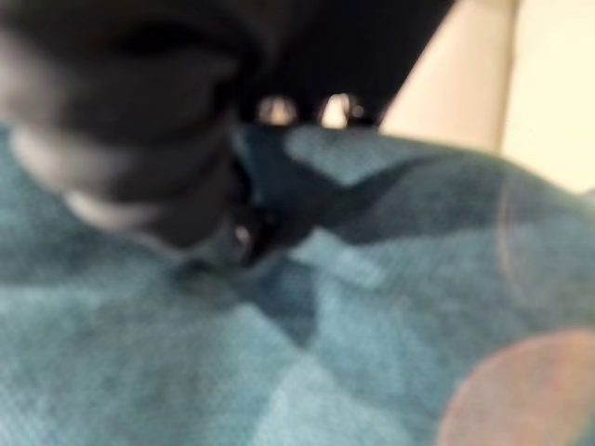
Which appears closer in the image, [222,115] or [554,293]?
[222,115]

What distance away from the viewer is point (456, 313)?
8.0cm

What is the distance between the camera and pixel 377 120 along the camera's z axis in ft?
0.31

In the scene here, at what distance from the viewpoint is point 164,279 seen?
0.09 metres

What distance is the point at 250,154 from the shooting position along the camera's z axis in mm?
94

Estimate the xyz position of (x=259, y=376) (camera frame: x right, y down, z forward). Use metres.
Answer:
(-0.006, 0.037, 0.078)

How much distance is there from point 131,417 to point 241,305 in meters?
0.04

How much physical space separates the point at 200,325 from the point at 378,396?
50 mm

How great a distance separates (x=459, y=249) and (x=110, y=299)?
0.10 m

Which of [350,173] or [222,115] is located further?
[350,173]

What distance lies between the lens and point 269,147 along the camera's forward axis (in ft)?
0.31

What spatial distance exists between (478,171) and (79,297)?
126 mm

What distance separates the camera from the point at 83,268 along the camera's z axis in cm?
8.1

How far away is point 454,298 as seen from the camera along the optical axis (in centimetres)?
8.1

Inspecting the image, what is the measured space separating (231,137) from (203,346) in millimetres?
55

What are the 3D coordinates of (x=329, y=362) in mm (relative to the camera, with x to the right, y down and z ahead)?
(12, 33, 77)

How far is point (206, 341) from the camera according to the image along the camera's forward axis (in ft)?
0.26

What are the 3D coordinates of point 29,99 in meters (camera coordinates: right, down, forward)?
(-0.036, -0.019, 0.041)

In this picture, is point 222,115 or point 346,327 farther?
point 346,327

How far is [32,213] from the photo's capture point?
0.262 ft
